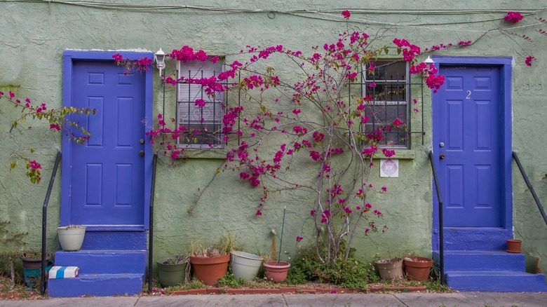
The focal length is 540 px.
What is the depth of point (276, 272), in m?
6.16
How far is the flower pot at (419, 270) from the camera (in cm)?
627.3
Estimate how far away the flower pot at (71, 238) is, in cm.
602.7
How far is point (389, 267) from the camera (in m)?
6.28
